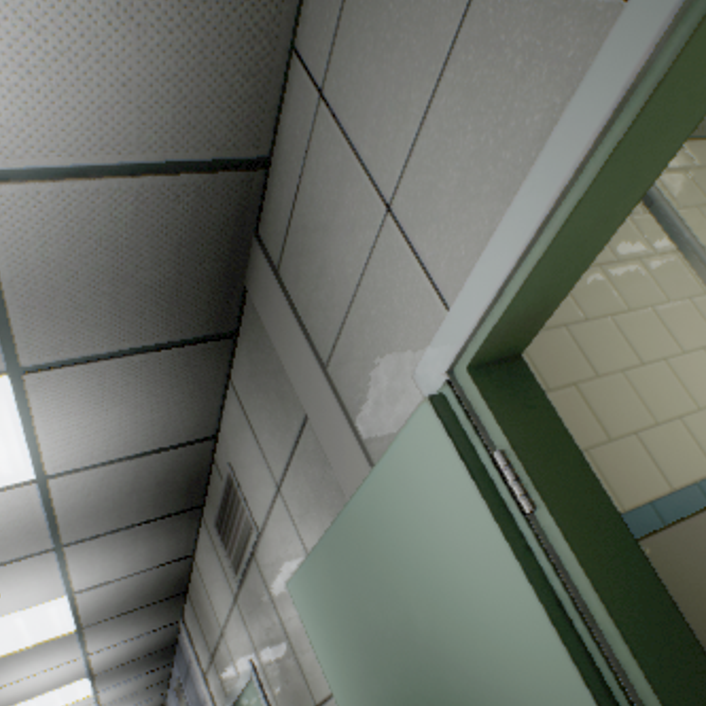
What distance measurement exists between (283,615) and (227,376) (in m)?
1.44

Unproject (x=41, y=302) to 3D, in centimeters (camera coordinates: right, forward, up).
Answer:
(-118, 276, 16)

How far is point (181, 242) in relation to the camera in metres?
2.82

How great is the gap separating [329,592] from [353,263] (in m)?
1.22

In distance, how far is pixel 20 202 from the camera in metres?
2.39

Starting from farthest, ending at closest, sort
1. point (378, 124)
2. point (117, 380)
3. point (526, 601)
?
point (117, 380), point (378, 124), point (526, 601)

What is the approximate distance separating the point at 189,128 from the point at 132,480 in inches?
96.7

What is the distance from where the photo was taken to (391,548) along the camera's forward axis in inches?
82.1

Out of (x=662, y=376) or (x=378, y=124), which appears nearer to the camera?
(x=378, y=124)

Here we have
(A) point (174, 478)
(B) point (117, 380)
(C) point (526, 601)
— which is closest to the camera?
(C) point (526, 601)

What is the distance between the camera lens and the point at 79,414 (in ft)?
11.3

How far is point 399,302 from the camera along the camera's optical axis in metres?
2.08

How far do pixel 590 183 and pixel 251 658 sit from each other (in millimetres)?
4474

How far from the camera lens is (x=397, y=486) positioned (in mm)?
2012

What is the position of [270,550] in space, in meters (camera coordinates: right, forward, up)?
(-0.47, 3.80, -1.15)

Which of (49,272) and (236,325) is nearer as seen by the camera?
(49,272)

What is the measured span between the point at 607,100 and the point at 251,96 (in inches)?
57.1

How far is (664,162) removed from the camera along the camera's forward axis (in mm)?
1421

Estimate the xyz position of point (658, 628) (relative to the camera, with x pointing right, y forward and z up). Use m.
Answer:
(0.73, 1.49, -0.66)

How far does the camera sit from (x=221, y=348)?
3.50 m

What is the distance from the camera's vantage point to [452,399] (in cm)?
184

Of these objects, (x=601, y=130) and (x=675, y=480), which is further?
(x=675, y=480)

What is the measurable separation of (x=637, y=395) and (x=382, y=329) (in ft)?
3.44
